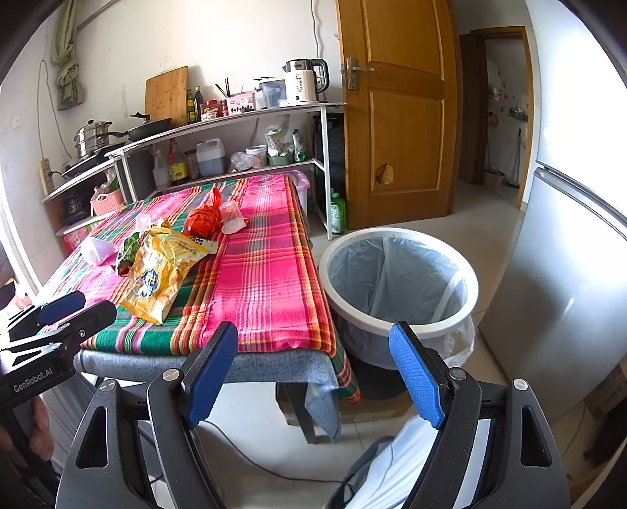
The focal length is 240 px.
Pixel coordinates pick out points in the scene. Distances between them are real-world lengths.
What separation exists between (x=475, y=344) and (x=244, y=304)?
83.2cm

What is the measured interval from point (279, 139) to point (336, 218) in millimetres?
553

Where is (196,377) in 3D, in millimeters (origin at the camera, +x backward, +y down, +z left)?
(-70, 39, 39)

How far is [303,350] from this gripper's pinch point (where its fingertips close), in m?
0.07

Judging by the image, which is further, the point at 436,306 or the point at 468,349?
the point at 436,306

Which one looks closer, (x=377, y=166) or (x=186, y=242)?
(x=186, y=242)

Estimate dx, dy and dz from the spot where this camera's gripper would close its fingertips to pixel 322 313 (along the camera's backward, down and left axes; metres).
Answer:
(-0.095, 0.010, -0.009)

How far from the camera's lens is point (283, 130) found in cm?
115.7

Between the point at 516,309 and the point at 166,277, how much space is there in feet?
2.72

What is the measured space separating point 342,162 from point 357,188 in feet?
0.55

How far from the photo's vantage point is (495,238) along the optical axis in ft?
4.26

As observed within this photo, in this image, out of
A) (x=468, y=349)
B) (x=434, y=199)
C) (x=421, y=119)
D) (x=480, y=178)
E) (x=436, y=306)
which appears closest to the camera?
(x=468, y=349)

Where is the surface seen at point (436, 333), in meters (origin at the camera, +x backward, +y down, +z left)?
(-0.241, 0.079, -0.142)

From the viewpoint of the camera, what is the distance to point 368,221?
1.41 metres

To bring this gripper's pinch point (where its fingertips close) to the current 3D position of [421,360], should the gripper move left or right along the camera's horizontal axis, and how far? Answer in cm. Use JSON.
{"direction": "right", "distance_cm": 4.0}

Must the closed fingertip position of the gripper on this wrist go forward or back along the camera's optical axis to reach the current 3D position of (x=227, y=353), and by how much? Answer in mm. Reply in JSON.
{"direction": "back", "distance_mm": 32}

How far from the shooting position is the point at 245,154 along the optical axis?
4.069 ft

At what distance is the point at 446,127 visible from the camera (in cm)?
115.5

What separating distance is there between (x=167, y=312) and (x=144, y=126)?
119.9cm

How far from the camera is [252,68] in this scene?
3.562ft

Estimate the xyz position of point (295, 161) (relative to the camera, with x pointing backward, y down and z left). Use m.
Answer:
(-1.330, -0.603, 0.095)

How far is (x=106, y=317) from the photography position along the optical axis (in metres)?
0.13

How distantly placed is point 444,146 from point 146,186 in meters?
1.80

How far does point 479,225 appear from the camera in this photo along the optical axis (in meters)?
1.44

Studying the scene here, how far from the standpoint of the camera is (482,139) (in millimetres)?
2027

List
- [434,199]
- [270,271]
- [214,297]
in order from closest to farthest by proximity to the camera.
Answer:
[214,297], [270,271], [434,199]

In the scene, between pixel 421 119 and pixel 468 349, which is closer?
pixel 468 349
